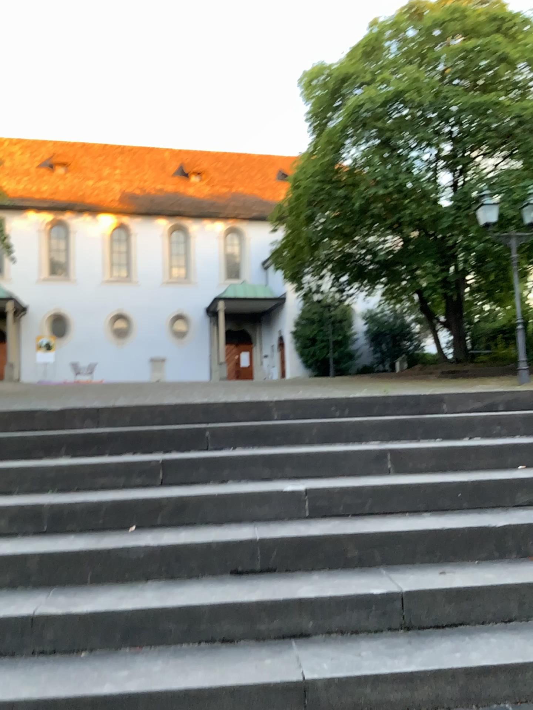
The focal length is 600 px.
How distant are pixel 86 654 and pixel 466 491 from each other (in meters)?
1.91

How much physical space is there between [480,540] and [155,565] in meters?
1.43

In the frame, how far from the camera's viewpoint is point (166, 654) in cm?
211

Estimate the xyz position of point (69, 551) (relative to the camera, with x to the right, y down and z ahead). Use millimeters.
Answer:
(-857, 896, 2602)

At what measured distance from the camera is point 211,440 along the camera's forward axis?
3566mm

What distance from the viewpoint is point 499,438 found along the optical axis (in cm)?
344

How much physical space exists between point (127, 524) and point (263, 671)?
1.09 m

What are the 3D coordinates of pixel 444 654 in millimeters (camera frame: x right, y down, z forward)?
(609, 1048, 2027)

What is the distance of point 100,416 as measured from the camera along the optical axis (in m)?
3.82

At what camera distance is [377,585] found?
234 centimetres

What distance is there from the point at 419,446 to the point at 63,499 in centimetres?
193

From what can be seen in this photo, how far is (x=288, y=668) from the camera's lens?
1.95 meters

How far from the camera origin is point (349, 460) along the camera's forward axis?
3.32 metres

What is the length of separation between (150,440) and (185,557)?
1.10 metres

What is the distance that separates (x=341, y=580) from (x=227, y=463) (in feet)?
3.58

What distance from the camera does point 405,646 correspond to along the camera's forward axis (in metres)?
2.10

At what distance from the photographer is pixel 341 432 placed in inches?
142

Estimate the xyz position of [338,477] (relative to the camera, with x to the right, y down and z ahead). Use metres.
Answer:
(0.39, 0.69, 3.17)
